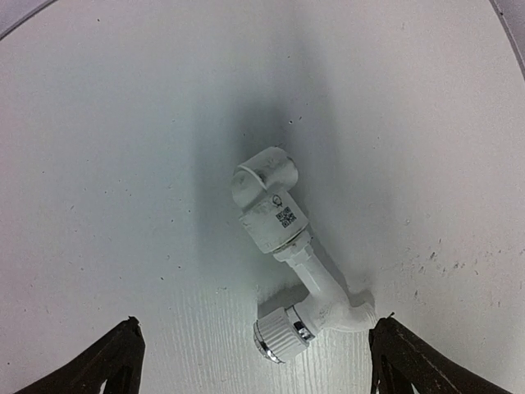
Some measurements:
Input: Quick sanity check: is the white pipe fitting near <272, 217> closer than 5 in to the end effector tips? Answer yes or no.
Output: Yes.
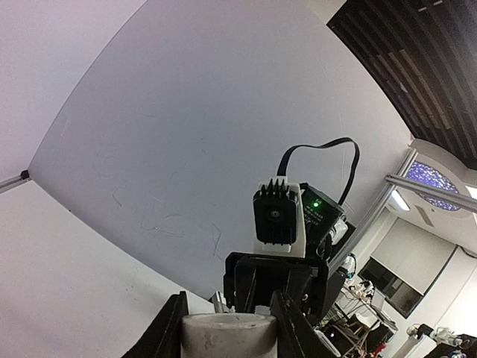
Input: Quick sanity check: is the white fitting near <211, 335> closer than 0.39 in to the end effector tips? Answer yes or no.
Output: No.
